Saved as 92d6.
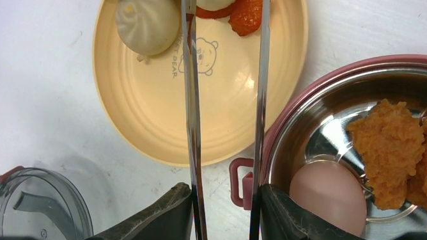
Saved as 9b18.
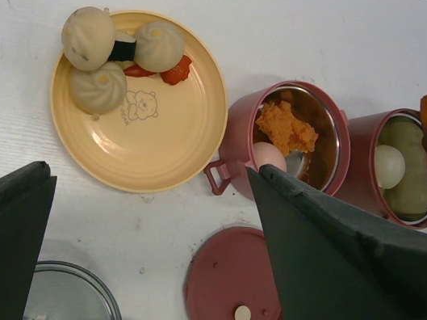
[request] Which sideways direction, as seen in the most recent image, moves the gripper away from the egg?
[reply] left
